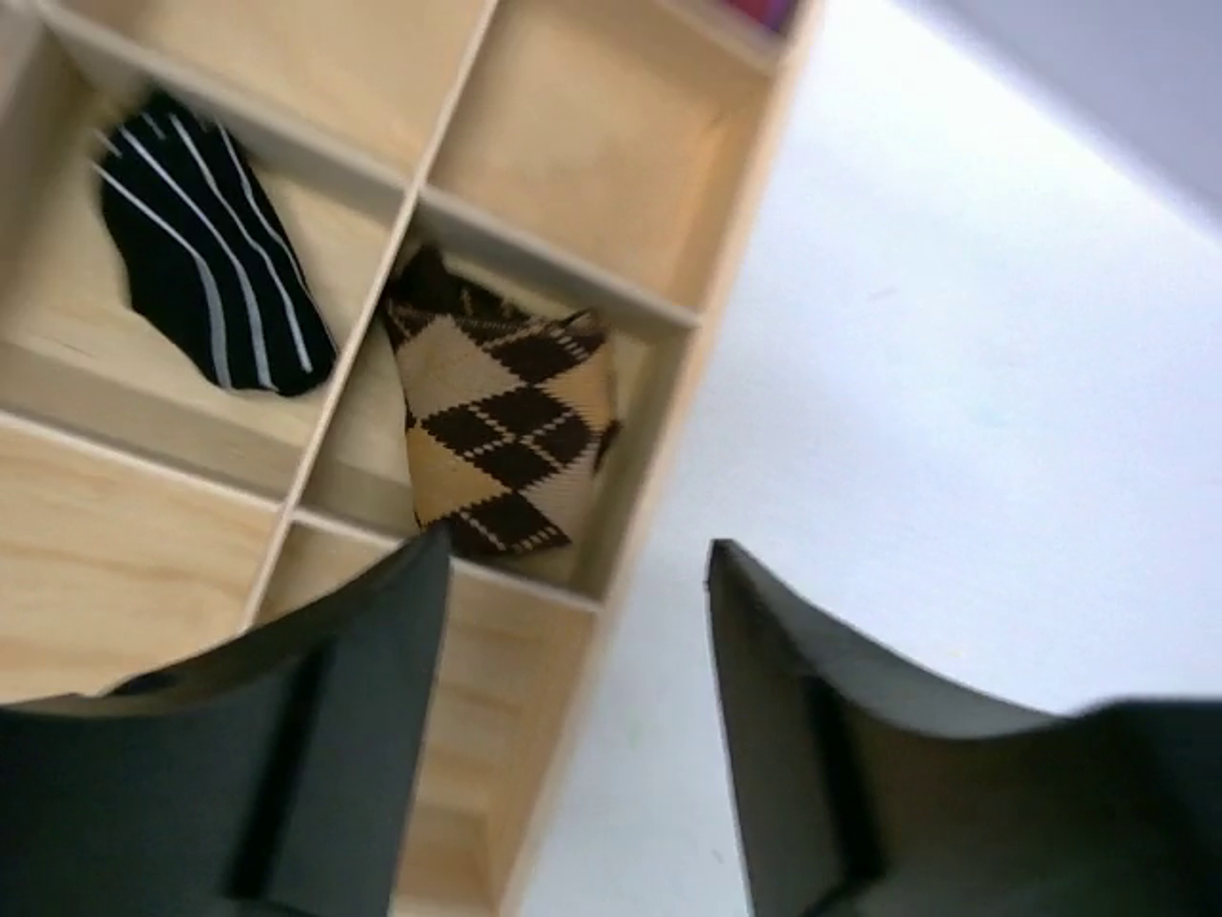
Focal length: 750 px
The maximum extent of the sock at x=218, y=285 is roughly 88 mm.
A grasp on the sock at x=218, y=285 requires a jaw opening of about 50 mm.
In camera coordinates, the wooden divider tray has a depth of 304 mm.
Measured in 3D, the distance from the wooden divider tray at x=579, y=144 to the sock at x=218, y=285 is 152 mm.
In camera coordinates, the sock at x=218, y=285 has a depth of 229 mm.
